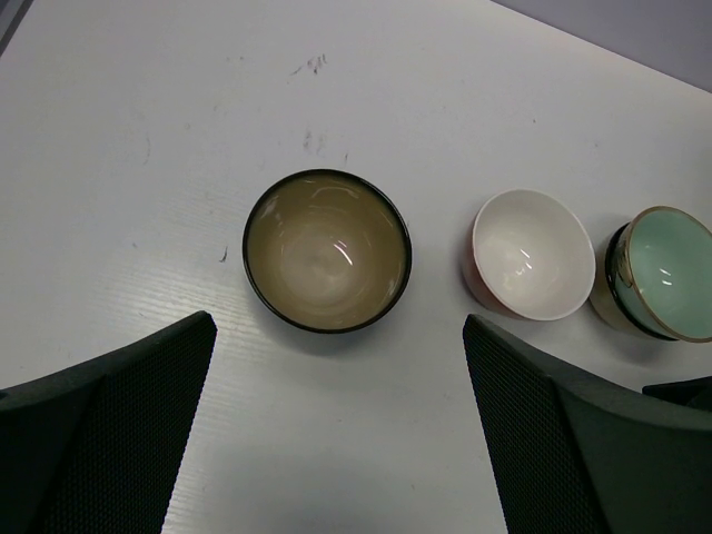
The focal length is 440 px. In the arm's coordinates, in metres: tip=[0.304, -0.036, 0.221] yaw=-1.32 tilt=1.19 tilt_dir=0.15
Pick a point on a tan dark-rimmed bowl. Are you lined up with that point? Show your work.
Tan dark-rimmed bowl: pixel (327, 249)
Where the gripper would land if lowered straight down: (279, 365)
Error right in the picture ≈ 0.032 m
Error up in the picture ≈ 0.094 m
Picture right, in the arm's axes = (cos(yaw), sin(yaw)) = (cos(-1.32), sin(-1.32)) = (0.248, -0.969)
Picture up, in the arm's axes = (-sin(yaw), cos(yaw)) = (0.969, 0.248)
Move = error right × picture right + error up × picture up = 0.032 × (0.248, -0.969) + 0.094 × (0.969, 0.248) = (0.099, -0.008) m
Goal = tip + move = (0.304, -0.036) + (0.099, -0.008) = (0.403, -0.044) m
Length of the move = √(0.099² + (-0.008)²) = 0.099 m
Lined up (within 0.02 m)? 0.099 ≥ 0.02, so no
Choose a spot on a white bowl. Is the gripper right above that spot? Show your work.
White bowl: pixel (532, 250)
Where the gripper would land if lowered straight down: (279, 365)
Error right in the picture ≈ 0.227 m
Error up in the picture ≈ 0.111 m
Picture right, in the arm's axes = (cos(yaw), sin(yaw)) = (cos(-1.32), sin(-1.32)) = (0.248, -0.969)
Picture up, in the arm's axes = (-sin(yaw), cos(yaw)) = (0.969, 0.248)
Move = error right × picture right + error up × picture up = 0.227 × (0.248, -0.969) + 0.111 × (0.969, 0.248) = (0.164, -0.192) m
Goal = tip + move = (0.304, -0.036) + (0.164, -0.192) = (0.468, -0.228) m
Length of the move = √(0.164² + (-0.192)²) = 0.253 m
Lined up (within 0.02 m)? 0.253 ≥ 0.02, so no
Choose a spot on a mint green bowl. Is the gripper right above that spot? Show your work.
Mint green bowl: pixel (663, 249)
Where the gripper would land if lowered straight down: (279, 365)
Error right in the picture ≈ 0.348 m
Error up in the picture ≈ 0.115 m
Picture right, in the arm's axes = (cos(yaw), sin(yaw)) = (cos(-1.32), sin(-1.32)) = (0.248, -0.969)
Picture up, in the arm's axes = (-sin(yaw), cos(yaw)) = (0.969, 0.248)
Move = error right × picture right + error up × picture up = 0.348 × (0.248, -0.969) + 0.115 × (0.969, 0.248) = (0.198, -0.309) m
Goal = tip + move = (0.304, -0.036) + (0.198, -0.309) = (0.502, -0.345) m
Length of the move = √(0.198² + (-0.309)²) = 0.367 m
Lined up (within 0.02 m)? 0.367 ≥ 0.02, so no
